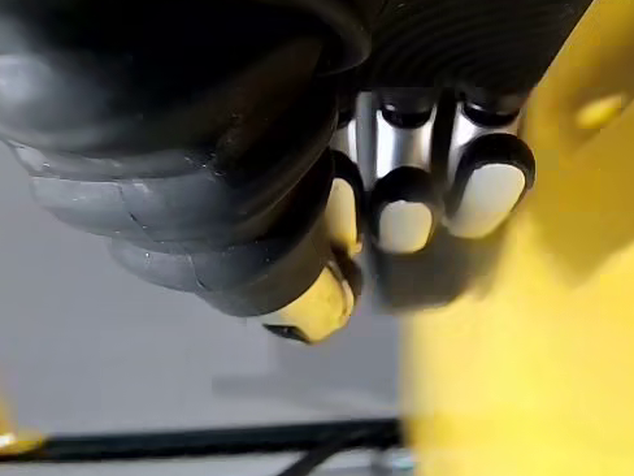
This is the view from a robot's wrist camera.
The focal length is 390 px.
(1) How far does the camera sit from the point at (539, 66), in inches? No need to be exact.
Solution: Somewhere near 3 in.
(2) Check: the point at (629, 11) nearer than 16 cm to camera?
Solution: Yes.
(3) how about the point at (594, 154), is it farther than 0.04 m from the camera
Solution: Yes.
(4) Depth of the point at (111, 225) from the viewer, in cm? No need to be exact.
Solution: Roughly 6 cm from the viewpoint.
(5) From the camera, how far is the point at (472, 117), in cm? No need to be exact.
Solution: Looks like 11 cm.
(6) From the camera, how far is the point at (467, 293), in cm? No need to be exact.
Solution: It's roughly 18 cm from the lens.
